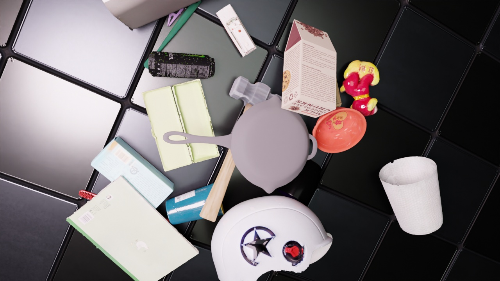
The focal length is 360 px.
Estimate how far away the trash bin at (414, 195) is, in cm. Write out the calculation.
Edge pixels: (411, 156), (411, 234)
True size ≈ 19.8 cm
Apparent size = 234 - 156 = 78 px
Depth = focal length × true size / apparent size = 360 × 19.8 / 78 = 91.4 cm
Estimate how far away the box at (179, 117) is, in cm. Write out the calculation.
Edge pixels: (169, 86), (189, 164)
True size ≈ 18.4 cm
Apparent size = √((189 - 169)² + (164 - 86)²) = 81 px
Depth = focal length × true size / apparent size = 360 × 18.4 / 81 = 81.8 cm
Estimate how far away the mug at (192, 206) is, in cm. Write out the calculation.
Edge pixels: (165, 204), (212, 188)
True size ≈ 11.3 cm
Apparent size = √((212 - 165)² + (204 - 188)²) = 50 px
Depth = focal length × true size / apparent size = 360 × 11.3 / 50 = 81.4 cm
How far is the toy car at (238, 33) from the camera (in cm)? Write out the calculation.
Edge pixels: (222, 8), (250, 53)
True size ≈ 11.7 cm
Apparent size = √((250 - 222)² + (53 - 8)²) = 53 px
Depth = focal length × true size / apparent size = 360 × 11.7 / 53 = 79.5 cm
